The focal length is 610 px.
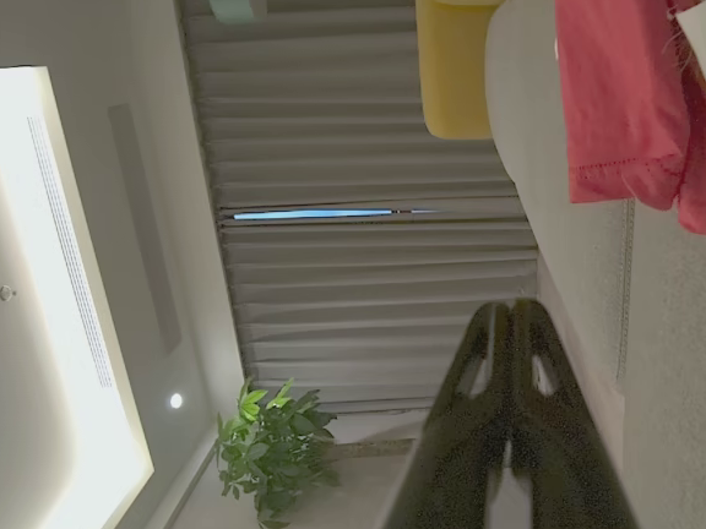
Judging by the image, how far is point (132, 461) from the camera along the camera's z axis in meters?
3.678

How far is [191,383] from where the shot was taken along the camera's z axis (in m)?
4.342

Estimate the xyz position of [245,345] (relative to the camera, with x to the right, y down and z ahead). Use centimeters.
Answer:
(-69.1, 55.0, 437.3)

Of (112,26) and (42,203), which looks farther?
(112,26)

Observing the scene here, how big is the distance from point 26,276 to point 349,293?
1.739 meters

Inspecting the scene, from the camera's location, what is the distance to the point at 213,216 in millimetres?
4034

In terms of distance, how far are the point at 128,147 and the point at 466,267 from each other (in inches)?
81.01

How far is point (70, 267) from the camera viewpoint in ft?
10.916

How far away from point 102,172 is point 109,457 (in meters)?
1.509

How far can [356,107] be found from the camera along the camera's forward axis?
3.698 metres

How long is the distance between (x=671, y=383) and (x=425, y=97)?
8.829ft

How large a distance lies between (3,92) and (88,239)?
77.2 cm

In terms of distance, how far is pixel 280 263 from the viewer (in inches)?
162.50

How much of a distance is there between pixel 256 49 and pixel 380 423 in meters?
2.510

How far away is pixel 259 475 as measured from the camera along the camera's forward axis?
3.560 metres

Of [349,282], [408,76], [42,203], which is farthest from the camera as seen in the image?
[349,282]

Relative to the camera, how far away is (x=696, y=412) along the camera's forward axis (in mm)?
250

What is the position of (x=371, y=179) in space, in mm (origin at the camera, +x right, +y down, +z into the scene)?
(127, -529, 3829)

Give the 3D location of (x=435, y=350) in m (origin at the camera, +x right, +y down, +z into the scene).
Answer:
(0.561, 0.588, 4.118)

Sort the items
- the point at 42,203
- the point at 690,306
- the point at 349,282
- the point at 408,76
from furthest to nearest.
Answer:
the point at 349,282 > the point at 408,76 > the point at 42,203 > the point at 690,306

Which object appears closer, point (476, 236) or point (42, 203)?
point (42, 203)

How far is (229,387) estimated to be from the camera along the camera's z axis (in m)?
4.427

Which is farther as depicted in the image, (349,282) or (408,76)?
(349,282)
